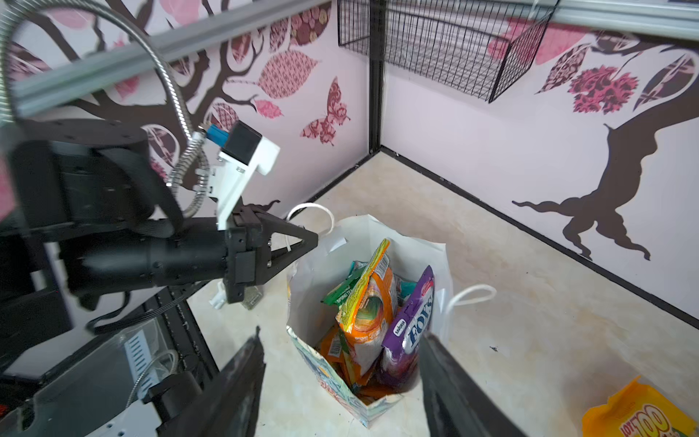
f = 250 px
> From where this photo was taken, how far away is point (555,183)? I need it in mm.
As far as I can tell, point (555,183) is 556 mm from the camera.
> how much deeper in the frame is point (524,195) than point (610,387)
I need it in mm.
The depth of point (524,195) exceeds that of point (610,387) by 201 mm.
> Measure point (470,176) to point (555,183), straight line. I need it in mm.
Point (555,183) lies at a distance from point (470,176) of about 186 mm.
